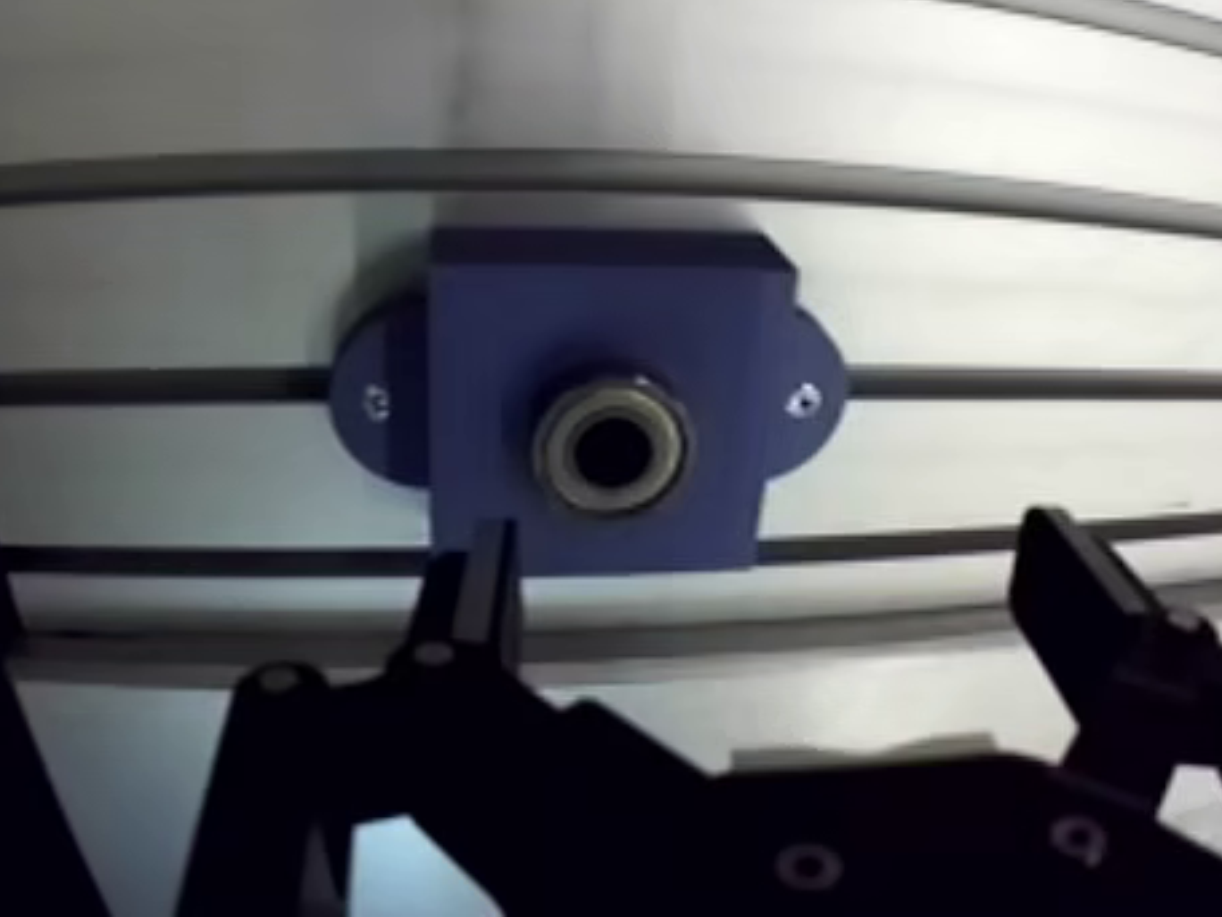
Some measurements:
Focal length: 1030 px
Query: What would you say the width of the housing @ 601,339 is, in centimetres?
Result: about 7.6 centimetres
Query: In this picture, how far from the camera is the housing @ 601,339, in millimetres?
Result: about 207 millimetres
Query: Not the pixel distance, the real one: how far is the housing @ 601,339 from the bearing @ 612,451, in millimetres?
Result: about 25 millimetres
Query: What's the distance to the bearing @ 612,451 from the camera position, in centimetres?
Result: about 21.6 centimetres
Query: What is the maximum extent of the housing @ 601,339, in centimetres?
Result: about 11.9 centimetres
